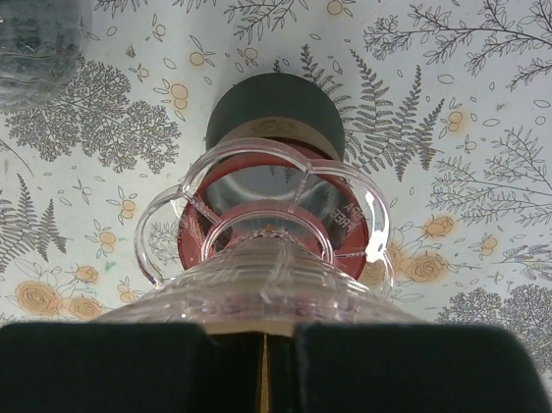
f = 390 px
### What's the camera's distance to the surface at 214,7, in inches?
~8.9 inches.

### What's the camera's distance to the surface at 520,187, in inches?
~11.0 inches.

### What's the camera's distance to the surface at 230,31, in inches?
~9.1 inches.

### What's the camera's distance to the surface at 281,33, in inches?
~9.1 inches.

